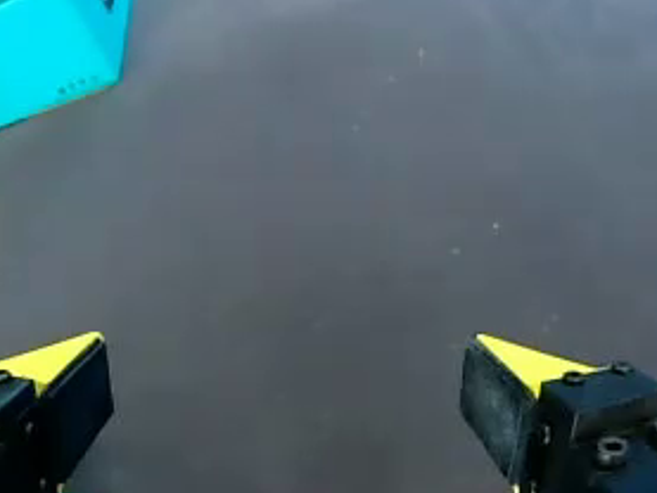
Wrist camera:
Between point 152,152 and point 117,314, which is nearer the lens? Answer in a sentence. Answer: Between point 117,314 and point 152,152, the lens is nearest to point 117,314.
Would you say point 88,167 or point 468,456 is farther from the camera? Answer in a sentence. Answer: In terms of distance to the camera, between point 88,167 and point 468,456 the larger belongs to point 88,167.
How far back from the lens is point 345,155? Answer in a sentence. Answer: Measured from the camera, point 345,155 is 14.9 inches away.
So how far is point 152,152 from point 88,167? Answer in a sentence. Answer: A string stretched from point 152,152 to point 88,167 would measure 2.7 inches.
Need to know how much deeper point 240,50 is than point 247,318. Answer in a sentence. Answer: From the camera, point 240,50 is more distant than point 247,318 by 5.8 inches.
